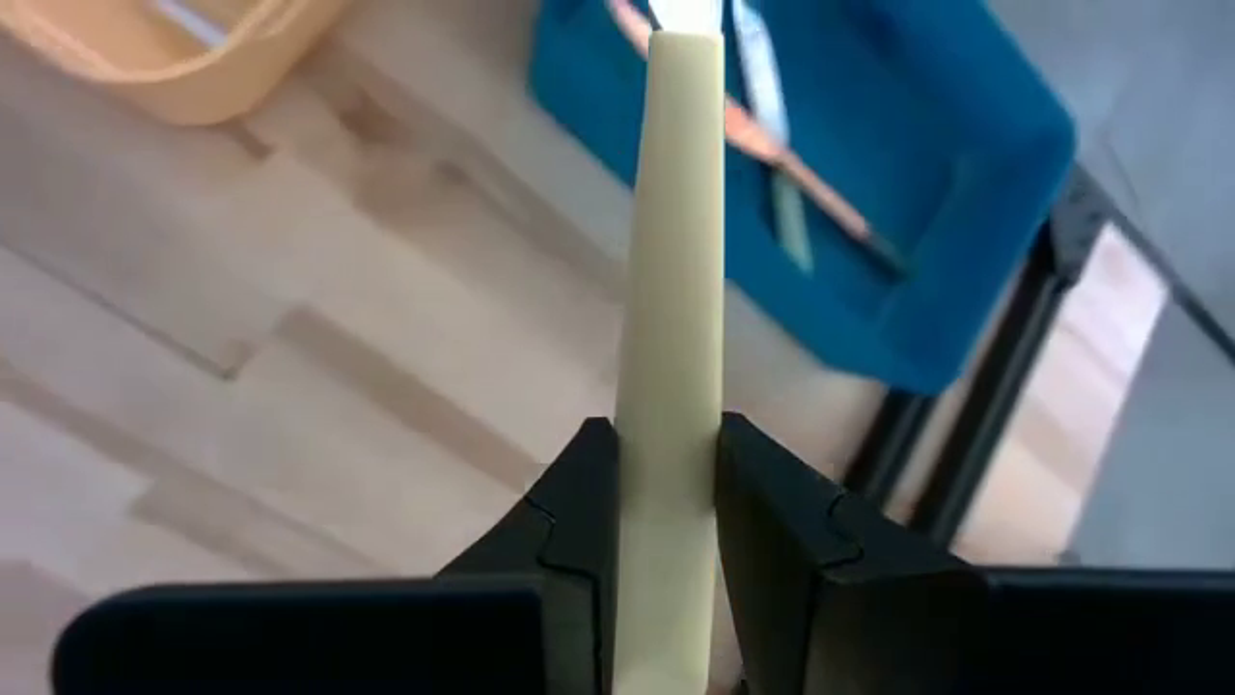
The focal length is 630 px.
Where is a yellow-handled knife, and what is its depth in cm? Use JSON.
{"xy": [674, 290], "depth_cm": 10.3}
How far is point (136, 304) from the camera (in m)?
0.24
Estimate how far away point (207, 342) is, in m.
0.25
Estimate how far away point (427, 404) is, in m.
0.28
